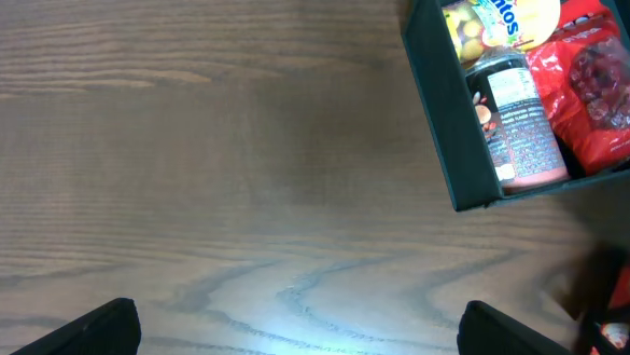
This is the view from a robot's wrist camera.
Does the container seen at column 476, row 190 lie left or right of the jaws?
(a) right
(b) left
a
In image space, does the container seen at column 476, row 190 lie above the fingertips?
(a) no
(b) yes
b
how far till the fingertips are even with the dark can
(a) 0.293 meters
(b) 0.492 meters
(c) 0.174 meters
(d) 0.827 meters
c
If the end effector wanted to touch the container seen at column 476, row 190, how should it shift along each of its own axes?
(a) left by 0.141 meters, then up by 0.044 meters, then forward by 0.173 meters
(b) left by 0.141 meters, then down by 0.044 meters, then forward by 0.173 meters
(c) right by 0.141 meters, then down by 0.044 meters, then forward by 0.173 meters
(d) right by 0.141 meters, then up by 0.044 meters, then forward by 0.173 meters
c
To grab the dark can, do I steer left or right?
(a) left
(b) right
b
